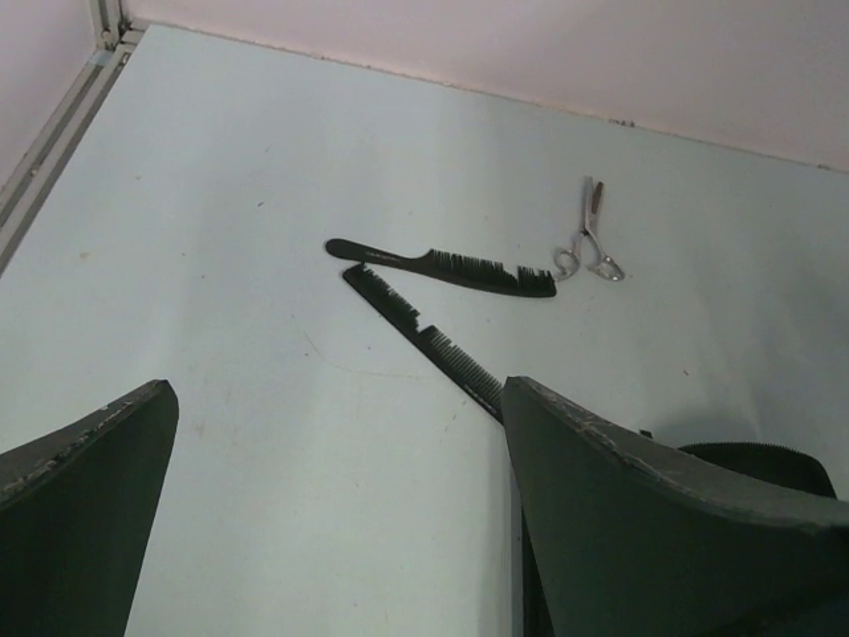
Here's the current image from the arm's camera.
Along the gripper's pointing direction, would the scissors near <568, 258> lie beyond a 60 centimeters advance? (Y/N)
N
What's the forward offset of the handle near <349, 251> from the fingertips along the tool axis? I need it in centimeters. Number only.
27.9
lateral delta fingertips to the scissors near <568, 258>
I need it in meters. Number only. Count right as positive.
+0.213
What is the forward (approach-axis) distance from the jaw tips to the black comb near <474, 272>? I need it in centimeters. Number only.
27.2
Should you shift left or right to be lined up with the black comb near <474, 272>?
right
